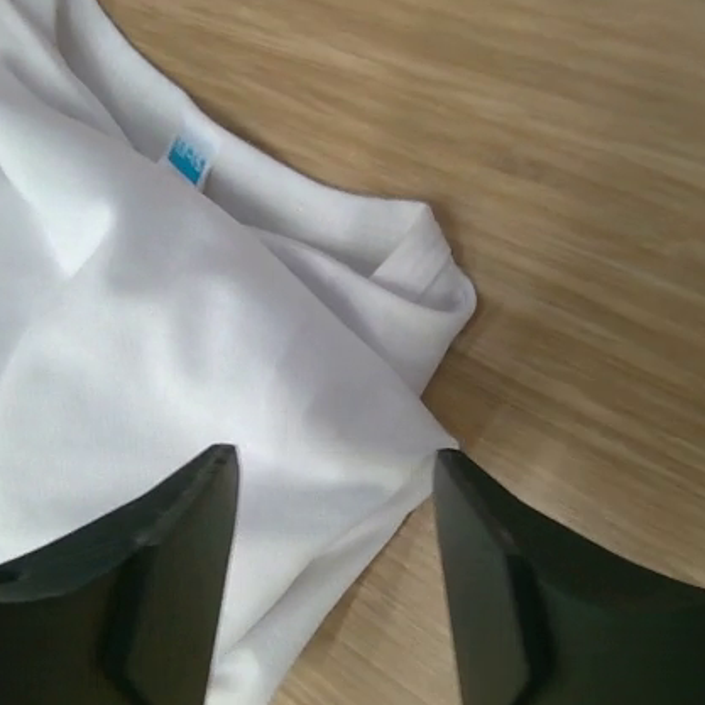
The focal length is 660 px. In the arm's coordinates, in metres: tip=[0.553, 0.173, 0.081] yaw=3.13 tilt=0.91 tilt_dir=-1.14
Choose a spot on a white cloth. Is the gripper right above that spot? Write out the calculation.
White cloth: pixel (83, 320)
Going straight down, the gripper lands at: (388, 443)
Offset right in the picture ≈ -0.085 m
Offset up in the picture ≈ 0.032 m
Picture right, in the arm's axes = (cos(yaw), sin(yaw)) = (cos(3.13), sin(3.13)) = (-1.000, 0.012)
Picture up, in the arm's axes = (-sin(yaw), cos(yaw)) = (-0.012, -1.000)
Move = offset right × picture right + offset up × picture up = -0.085 × (-1.000, 0.012) + 0.032 × (-0.012, -1.000) = (0.085, -0.033) m
Goal = tip + move = (0.553, 0.173) + (0.085, -0.033) = (0.638, 0.140) m
Distance to move = √(0.085² + (-0.033)²) = 0.091 m
Lined up (within 0.02 m)? 0.091 ≥ 0.02, so no
